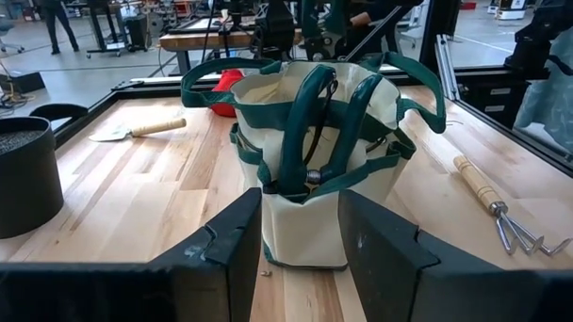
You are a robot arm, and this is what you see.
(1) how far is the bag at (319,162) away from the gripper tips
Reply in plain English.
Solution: 0.108 m in a straight line.
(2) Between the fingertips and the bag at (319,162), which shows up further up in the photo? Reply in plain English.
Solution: In the photo, the bag at (319,162) appears further up.
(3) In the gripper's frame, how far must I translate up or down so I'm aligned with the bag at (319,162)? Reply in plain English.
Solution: Move the gripper 0.023 m down.
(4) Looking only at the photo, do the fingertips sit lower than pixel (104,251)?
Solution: No.
